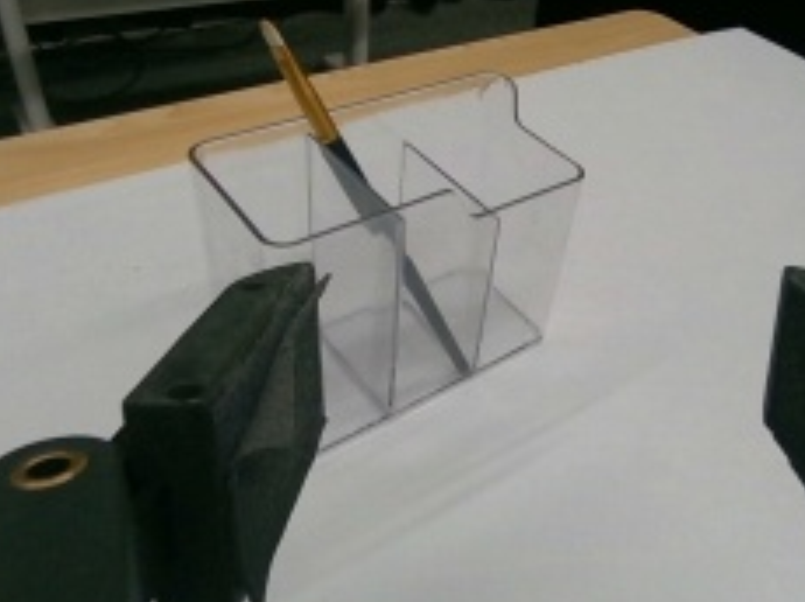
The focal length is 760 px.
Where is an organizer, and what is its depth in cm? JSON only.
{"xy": [453, 222], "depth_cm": 24.7}
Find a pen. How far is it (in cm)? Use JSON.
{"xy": [309, 99], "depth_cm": 25.4}
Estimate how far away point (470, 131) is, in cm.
31.2
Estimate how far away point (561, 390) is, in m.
0.318
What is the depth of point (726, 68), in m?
0.598
